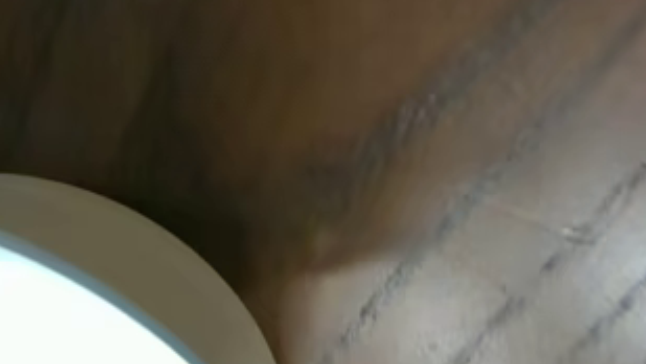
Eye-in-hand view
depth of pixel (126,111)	116mm
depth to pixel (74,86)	116mm
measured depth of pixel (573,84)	111mm
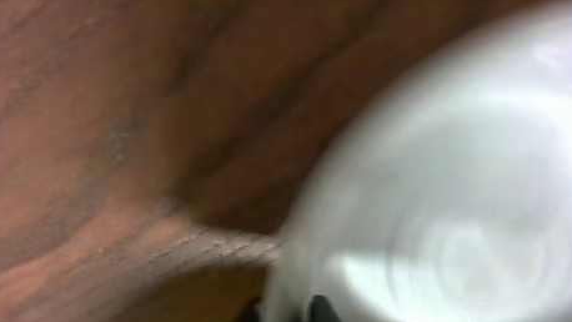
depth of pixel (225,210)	116mm
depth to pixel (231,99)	111mm
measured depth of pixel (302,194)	114mm
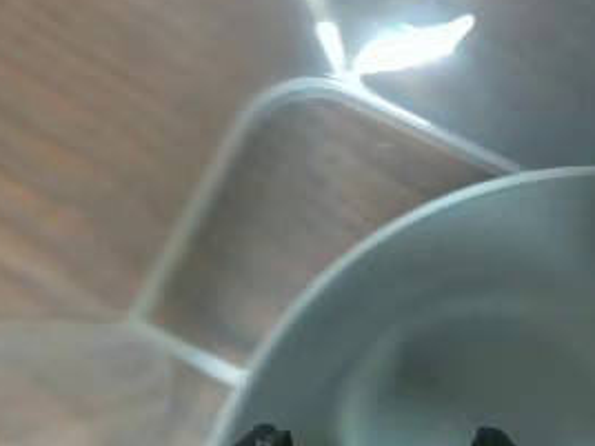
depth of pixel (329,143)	171mm
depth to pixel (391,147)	169mm
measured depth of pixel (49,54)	182mm
